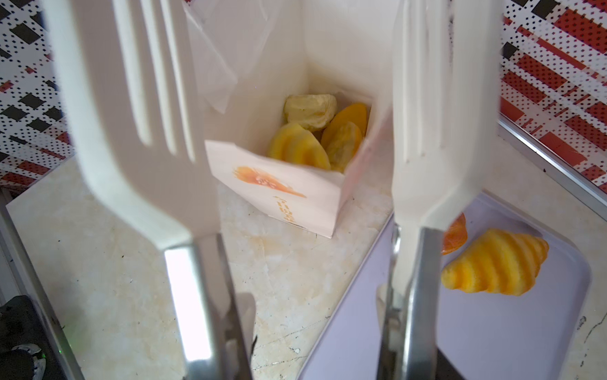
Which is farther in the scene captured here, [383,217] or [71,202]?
[71,202]

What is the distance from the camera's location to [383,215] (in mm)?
359

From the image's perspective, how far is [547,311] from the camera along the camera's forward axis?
29.5 cm

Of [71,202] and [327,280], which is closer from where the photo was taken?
[327,280]

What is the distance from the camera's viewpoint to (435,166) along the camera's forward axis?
5.9cm

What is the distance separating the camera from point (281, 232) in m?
0.371

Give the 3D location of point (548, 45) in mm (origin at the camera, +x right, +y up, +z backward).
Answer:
(345, 190, -300)

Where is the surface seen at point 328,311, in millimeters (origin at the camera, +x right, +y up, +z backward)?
(37, -163, -333)

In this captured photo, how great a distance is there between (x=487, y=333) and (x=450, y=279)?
0.082 metres

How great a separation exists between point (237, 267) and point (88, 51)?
1.164 feet

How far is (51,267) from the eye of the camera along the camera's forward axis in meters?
0.400

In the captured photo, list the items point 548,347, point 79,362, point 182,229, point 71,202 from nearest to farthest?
point 182,229
point 548,347
point 79,362
point 71,202

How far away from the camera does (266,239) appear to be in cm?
37.1

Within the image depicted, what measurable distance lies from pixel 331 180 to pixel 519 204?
388 mm

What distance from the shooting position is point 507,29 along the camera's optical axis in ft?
1.068

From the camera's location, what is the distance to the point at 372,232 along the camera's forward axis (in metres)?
0.354

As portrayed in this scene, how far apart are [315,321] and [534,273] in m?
0.291
